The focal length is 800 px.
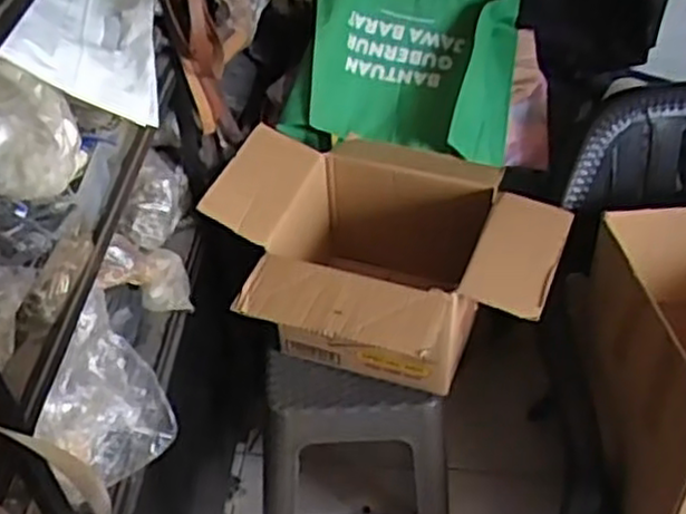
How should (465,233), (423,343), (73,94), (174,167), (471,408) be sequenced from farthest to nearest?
(471,408) → (465,233) → (174,167) → (423,343) → (73,94)

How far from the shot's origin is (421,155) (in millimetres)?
1279

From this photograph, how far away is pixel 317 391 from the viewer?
3.928 feet

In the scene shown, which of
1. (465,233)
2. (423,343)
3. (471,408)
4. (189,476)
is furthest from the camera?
(471,408)

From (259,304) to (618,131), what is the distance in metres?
0.715

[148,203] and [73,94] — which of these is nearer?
[73,94]

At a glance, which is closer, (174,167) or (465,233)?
(174,167)

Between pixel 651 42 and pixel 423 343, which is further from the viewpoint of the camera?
pixel 651 42

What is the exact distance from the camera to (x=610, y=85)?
152.5cm

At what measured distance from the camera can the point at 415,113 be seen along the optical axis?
1.513m

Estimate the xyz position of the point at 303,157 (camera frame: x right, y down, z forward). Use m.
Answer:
(-0.060, -0.152, 1.235)

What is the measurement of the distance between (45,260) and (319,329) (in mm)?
398

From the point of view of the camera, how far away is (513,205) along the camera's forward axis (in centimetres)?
115.6

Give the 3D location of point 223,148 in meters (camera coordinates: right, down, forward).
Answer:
(-0.178, -0.161, 1.196)

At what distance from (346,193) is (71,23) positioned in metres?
0.539

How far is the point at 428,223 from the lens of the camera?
4.233 feet

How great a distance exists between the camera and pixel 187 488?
1459 mm

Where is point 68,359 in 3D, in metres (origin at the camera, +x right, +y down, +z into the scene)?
(-0.279, 0.104, 0.816)

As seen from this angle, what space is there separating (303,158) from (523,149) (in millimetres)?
440

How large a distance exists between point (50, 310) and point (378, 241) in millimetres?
706

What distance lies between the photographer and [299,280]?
107.2 cm

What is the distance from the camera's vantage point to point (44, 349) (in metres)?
0.692

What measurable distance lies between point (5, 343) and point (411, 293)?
0.519 meters
